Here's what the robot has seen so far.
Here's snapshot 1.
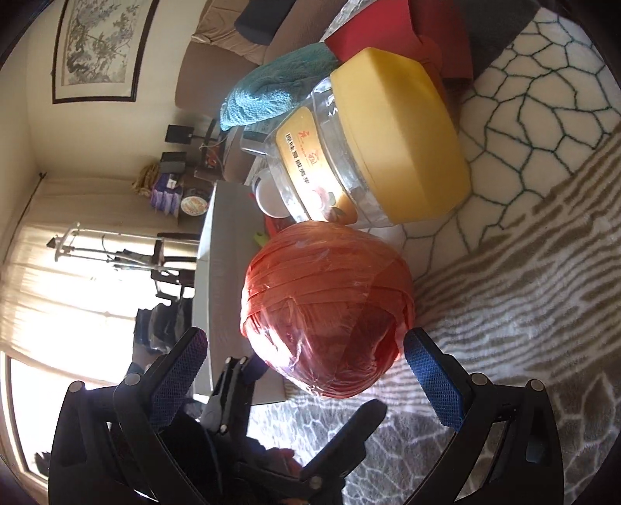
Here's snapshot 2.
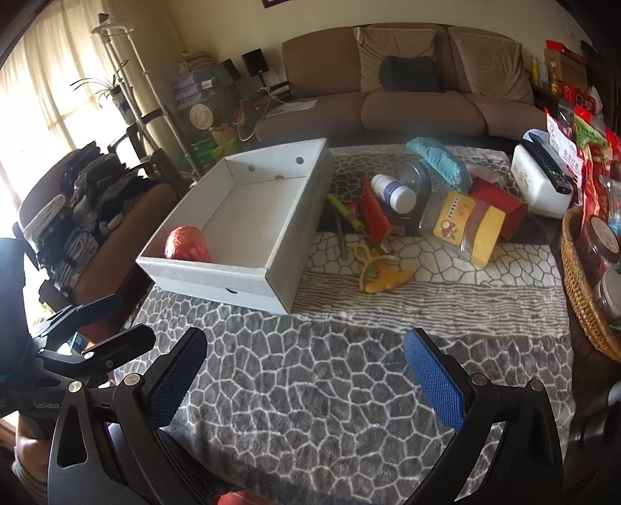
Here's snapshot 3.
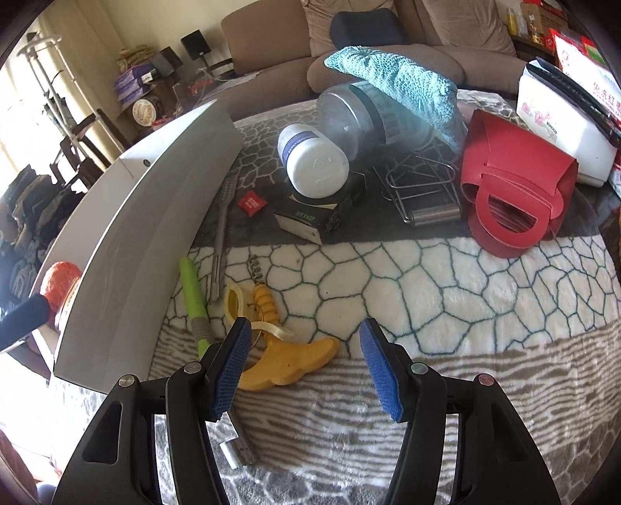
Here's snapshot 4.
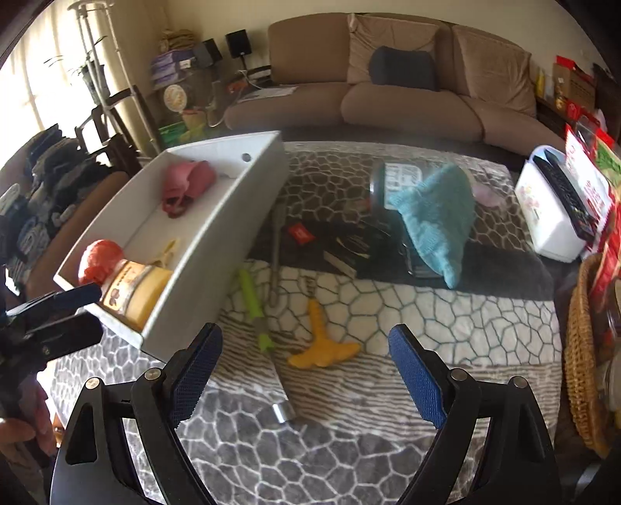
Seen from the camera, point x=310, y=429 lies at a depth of 0.2 meters.
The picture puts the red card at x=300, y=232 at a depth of 0.4 meters.
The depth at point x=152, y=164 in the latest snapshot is 0.4 meters.
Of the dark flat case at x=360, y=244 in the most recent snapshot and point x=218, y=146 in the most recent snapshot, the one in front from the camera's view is the dark flat case at x=360, y=244 in the most recent snapshot.
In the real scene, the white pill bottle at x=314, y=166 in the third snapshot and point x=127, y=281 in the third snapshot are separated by 0.2 meters, point to point.
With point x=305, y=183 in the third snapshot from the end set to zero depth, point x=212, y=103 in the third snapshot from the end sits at 1.1 meters.
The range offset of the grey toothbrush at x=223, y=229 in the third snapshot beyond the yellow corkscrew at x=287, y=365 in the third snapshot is 0.1 meters.
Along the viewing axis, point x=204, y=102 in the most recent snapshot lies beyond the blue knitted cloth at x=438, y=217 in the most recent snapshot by 1.2 meters.
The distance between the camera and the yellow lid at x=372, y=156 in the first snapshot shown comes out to 0.1 meters.
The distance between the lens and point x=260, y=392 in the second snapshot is 0.3 meters.
